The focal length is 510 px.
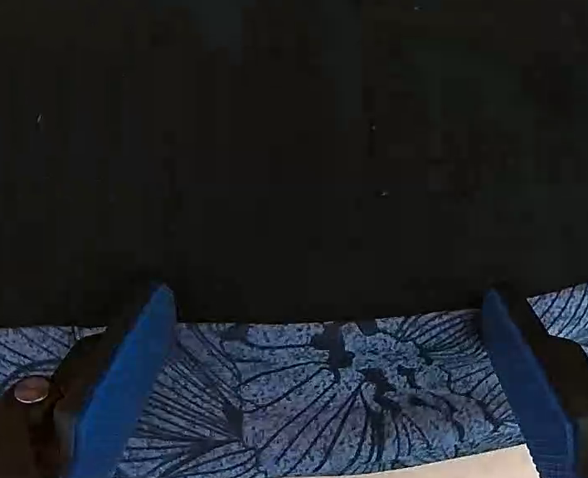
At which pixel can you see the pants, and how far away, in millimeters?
(323,52), 143 millimeters

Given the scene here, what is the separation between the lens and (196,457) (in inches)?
5.86

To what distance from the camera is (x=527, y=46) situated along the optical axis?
144 millimetres

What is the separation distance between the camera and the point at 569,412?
7.4 centimetres

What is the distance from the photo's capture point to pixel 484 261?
0.479 ft

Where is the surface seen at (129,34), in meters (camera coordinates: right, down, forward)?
(-0.052, -0.062, 0.144)

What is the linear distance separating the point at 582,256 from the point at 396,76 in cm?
8.4

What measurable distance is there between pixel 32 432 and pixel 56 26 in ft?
0.425

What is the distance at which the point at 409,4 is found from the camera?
0.143m

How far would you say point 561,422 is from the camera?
0.245ft

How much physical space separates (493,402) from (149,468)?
0.359 feet

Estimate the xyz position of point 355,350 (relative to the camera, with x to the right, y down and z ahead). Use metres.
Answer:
(0.018, 0.033, 0.147)

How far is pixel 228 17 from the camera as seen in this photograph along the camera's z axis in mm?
143

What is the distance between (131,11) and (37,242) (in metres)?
0.079

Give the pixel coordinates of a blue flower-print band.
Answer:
(339, 392)

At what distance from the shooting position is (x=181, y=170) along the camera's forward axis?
14.5 cm

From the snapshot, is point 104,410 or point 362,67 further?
point 362,67
